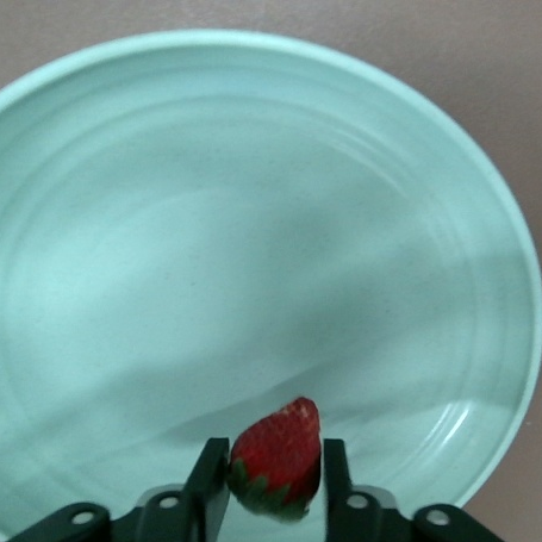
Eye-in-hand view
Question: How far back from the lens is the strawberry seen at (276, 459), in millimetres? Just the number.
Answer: 140

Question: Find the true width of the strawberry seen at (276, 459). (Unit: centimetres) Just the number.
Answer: 2.8

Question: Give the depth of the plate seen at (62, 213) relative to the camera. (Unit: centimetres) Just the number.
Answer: 13.5

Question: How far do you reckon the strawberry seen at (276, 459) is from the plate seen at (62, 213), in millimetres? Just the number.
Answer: 97

